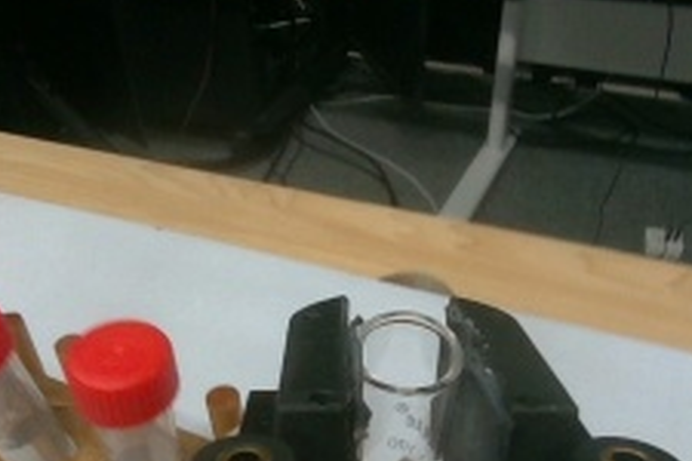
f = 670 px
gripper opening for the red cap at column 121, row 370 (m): 0.020
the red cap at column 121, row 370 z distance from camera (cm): 12.6
